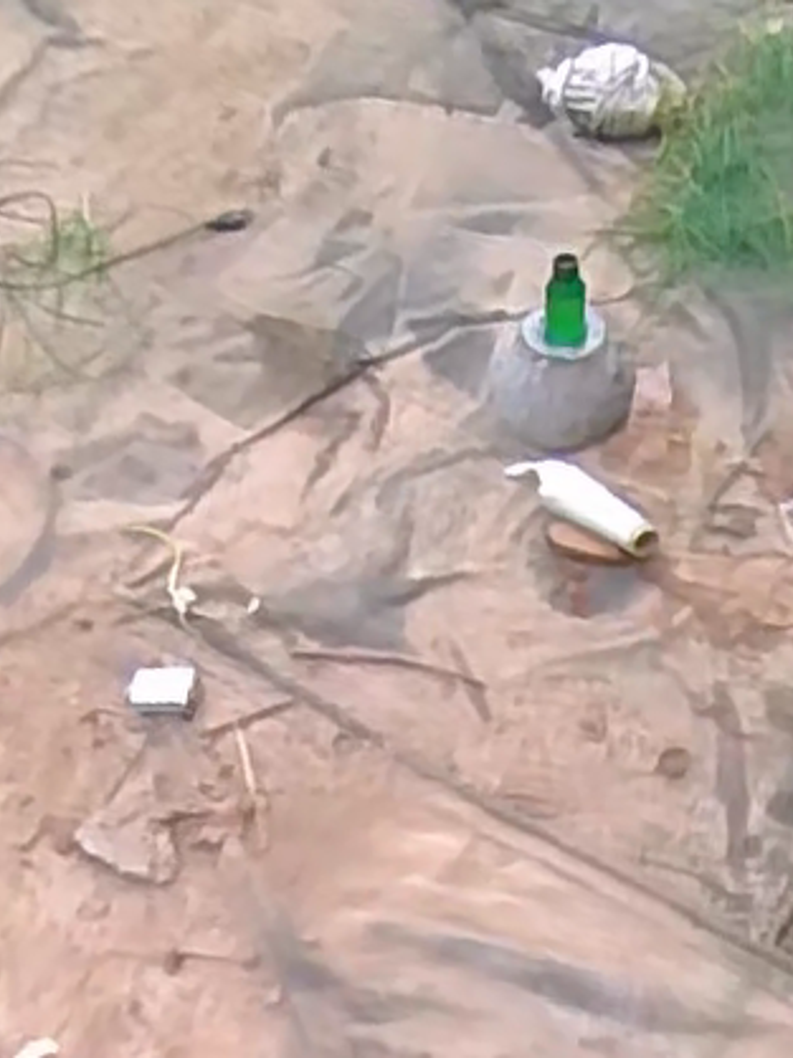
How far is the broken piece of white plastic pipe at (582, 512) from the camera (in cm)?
154.0
